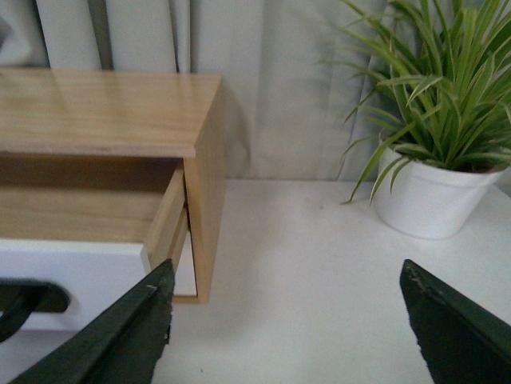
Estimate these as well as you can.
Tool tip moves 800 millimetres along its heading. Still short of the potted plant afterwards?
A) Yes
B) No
B
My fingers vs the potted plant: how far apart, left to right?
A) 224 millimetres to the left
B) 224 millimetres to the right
B
